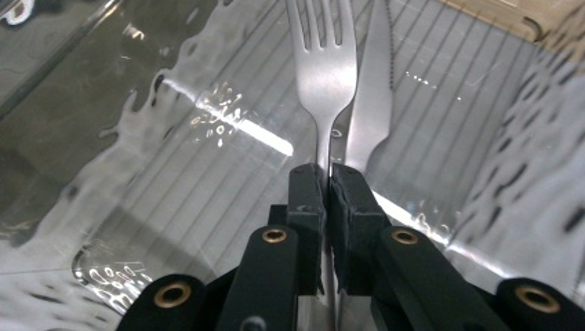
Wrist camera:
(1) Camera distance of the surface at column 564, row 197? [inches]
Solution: 3.6 inches
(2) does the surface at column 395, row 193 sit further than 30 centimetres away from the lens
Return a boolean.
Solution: false
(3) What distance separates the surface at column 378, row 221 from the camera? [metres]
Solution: 0.073 metres
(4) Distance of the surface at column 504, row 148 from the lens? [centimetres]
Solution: 14.6 centimetres
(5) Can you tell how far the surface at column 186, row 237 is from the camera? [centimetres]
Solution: 14.4 centimetres
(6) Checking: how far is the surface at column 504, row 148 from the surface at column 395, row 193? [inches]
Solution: 2.2 inches
